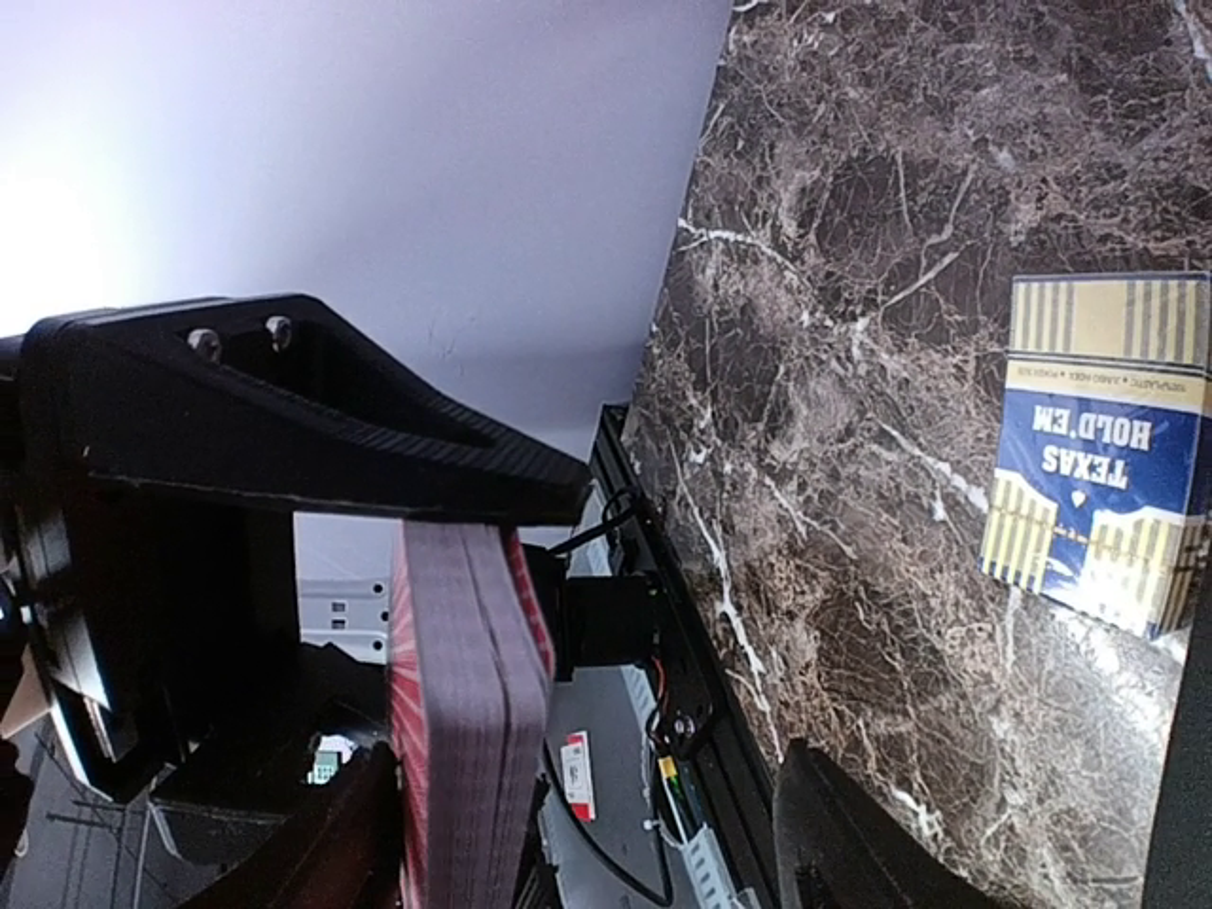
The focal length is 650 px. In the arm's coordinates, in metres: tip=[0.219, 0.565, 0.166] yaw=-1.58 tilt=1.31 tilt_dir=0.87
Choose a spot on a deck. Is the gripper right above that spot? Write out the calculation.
Deck: pixel (464, 720)
Going straight down, the gripper lands at: (1097, 668)
Error right in the picture ≈ 0.035 m (as if seen from straight overhead; perspective puts the point's pixel left of the landing spot)
Error up in the picture ≈ 0.018 m (as if seen from straight overhead; perspective puts the point's pixel below the landing spot)
Picture right, in the arm's axes = (cos(yaw), sin(yaw)) = (cos(-1.58), sin(-1.58)) = (-0.009, -1.000)
Picture up, in the arm's axes = (-sin(yaw), cos(yaw)) = (1.000, -0.009)
Move = error right × picture right + error up × picture up = 0.035 × (-0.009, -1.000) + 0.018 × (1.000, -0.009) = (0.018, -0.035) m
Goal = tip + move = (0.219, 0.565) + (0.018, -0.035) = (0.237, 0.530) m
Length of the move = √(0.018² + (-0.035)²) = 0.039 m
Lined up (within 0.02 m)? 0.039 ≥ 0.02, so no
